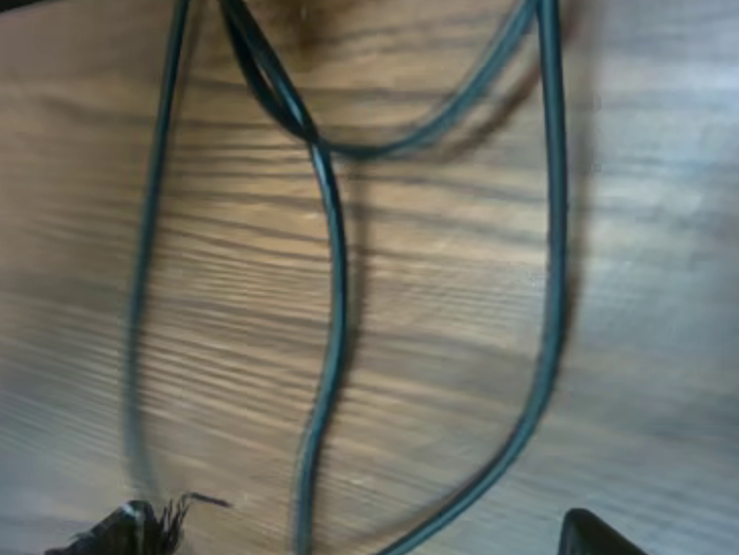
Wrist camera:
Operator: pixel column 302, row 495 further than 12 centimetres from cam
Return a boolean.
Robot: true
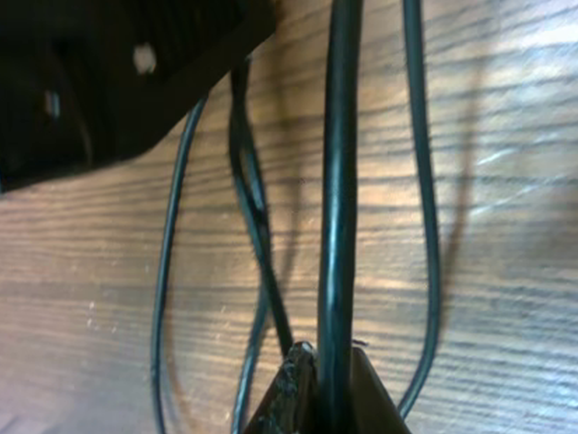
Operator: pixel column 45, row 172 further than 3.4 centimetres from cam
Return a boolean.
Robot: true
